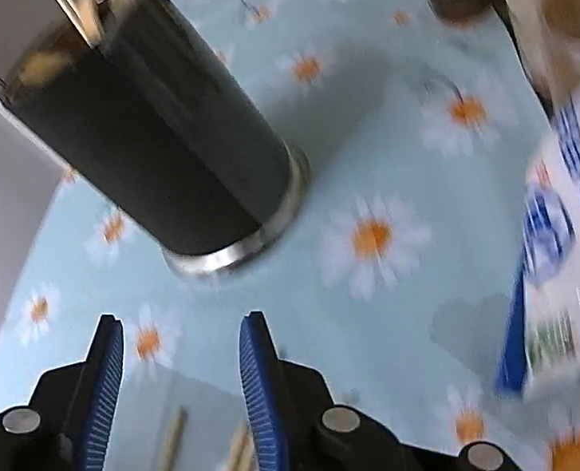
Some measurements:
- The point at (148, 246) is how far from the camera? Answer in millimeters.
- It's about 359 millimeters away.
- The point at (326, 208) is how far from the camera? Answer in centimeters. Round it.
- That's 29 centimeters.
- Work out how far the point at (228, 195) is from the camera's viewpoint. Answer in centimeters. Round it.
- Roughly 27 centimeters from the viewpoint.
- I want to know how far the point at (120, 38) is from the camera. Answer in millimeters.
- Looks like 197 millimeters.
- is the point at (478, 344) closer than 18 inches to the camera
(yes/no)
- yes
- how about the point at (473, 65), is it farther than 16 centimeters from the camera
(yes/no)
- yes
